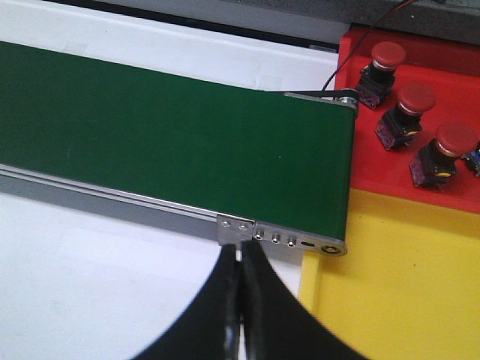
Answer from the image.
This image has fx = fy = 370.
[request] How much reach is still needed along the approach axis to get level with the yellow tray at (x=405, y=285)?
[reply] 200 mm
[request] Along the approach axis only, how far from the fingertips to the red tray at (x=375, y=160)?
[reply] 313 mm
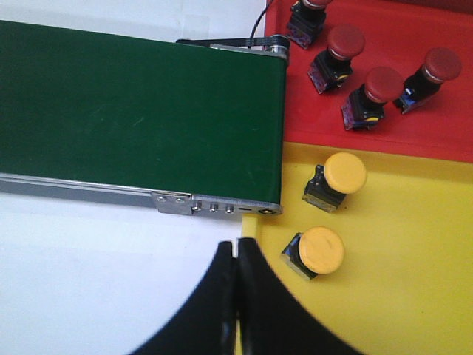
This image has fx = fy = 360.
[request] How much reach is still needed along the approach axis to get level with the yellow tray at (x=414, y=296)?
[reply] 198 mm
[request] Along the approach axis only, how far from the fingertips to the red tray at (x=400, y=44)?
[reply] 396 mm
